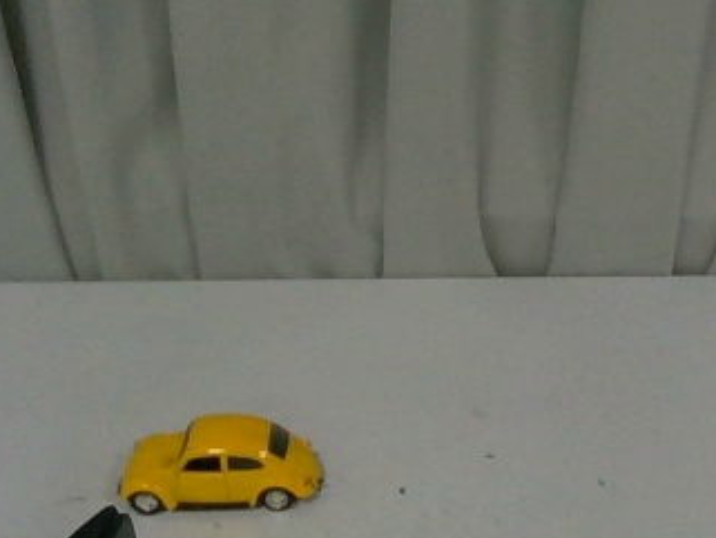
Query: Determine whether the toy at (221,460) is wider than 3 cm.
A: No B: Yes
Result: B
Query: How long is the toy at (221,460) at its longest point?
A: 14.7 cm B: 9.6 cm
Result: B
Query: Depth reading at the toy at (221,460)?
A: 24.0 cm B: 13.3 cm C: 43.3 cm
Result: C
